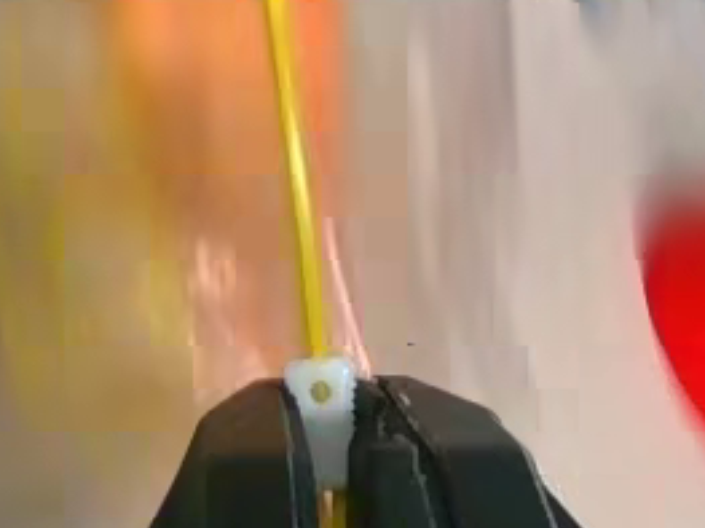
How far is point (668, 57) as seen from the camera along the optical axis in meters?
0.503

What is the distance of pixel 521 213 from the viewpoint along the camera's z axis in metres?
0.325

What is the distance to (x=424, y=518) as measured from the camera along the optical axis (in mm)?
73

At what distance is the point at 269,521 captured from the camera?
7.0 centimetres

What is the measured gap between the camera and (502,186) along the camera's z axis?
0.319 metres

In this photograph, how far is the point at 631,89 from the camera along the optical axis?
1.472ft

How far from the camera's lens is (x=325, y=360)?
0.098 m

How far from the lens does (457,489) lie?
0.244 ft
